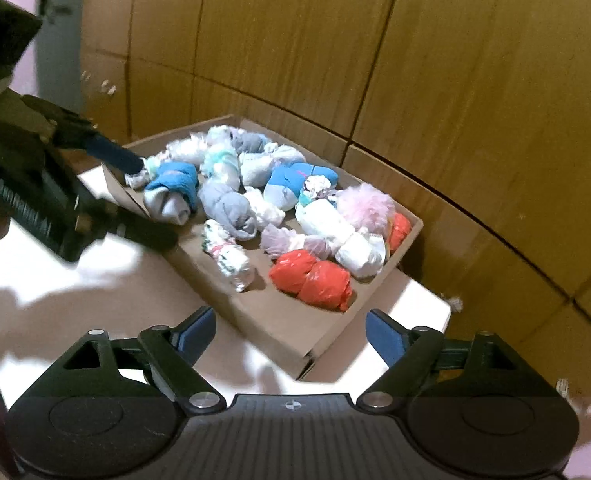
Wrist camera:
Query: camera to the surface at (224, 51) longer than camera to the surface at (425, 361)? (yes/no)
Result: yes
Query: What distance separates the surface at (124, 86) from the camera?
Result: 63.7 cm
Query: Report the depth value at the surface at (228, 127).
Result: 38.1 cm
Query: Who is nearer to the camera, the surface at (474, 134) or the surface at (413, 131)?
Result: the surface at (474, 134)
Query: I'd like the distance from the camera to the surface at (191, 60).
Result: 43.6 cm
Query: The surface at (413, 131) and the surface at (228, 127): distance?
Result: 24.4 cm
